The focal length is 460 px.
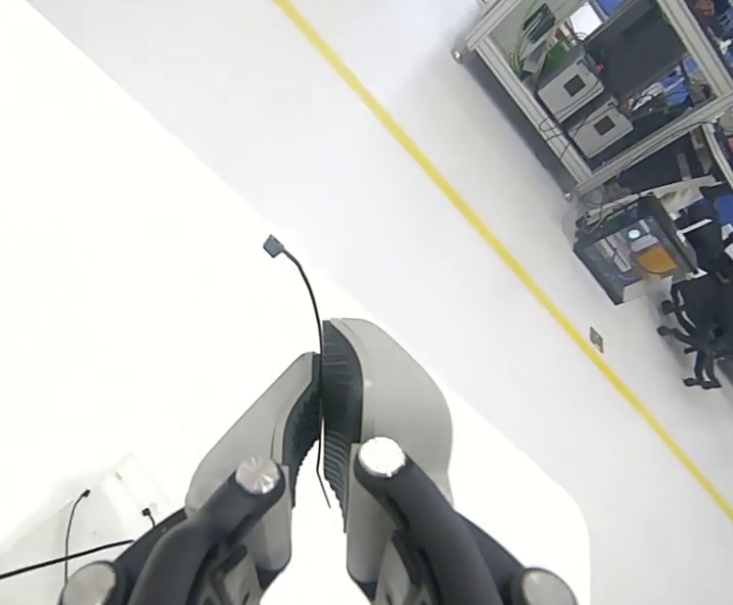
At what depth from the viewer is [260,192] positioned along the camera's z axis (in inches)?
55.57

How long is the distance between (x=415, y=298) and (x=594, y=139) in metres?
1.99

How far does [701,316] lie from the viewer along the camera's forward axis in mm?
3315

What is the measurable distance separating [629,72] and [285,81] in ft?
7.22

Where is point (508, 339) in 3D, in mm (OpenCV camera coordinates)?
(585, 174, 2002)

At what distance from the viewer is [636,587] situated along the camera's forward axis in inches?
72.57

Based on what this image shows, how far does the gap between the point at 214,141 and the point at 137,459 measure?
1.28m

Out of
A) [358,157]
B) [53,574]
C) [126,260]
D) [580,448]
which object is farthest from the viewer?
[580,448]

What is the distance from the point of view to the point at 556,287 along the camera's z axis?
253.5 cm

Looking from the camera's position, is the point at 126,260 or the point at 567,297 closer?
the point at 126,260

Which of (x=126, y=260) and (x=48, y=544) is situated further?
(x=126, y=260)

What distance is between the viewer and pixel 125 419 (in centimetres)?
29.0

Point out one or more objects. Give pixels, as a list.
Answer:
- faint clear sheet [125,483]
- thin black zip tie [308,284]

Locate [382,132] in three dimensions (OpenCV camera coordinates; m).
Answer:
(0.051, -0.707, 2.039)

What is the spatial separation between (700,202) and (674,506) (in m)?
1.82

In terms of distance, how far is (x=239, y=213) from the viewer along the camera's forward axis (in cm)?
44.0

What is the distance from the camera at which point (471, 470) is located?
0.51 m

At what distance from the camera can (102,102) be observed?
0.39 metres
